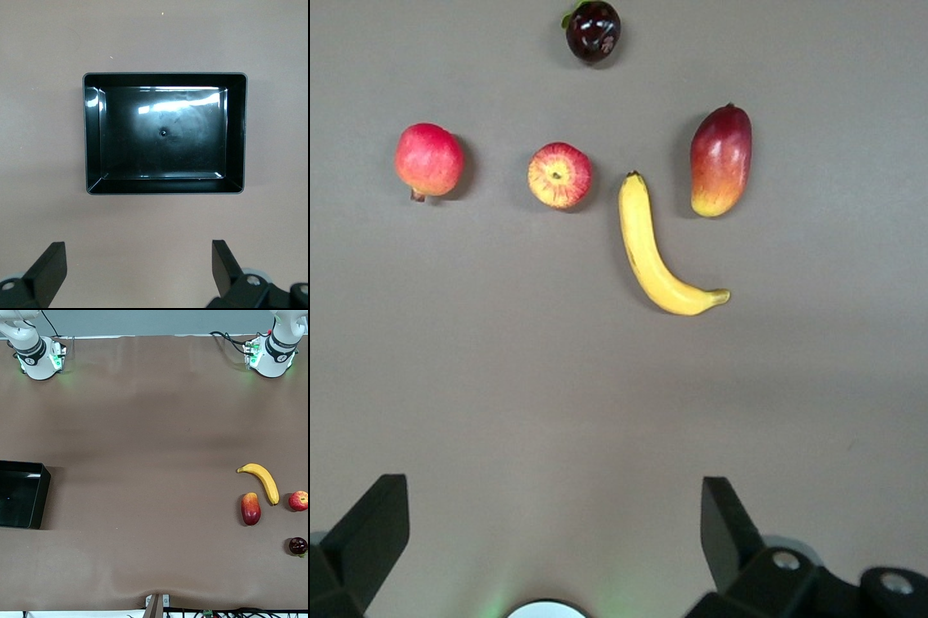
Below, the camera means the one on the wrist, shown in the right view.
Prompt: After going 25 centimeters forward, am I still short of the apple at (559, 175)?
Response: Yes.

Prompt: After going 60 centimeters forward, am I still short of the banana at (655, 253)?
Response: No.

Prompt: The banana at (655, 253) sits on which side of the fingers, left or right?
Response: My answer: right.

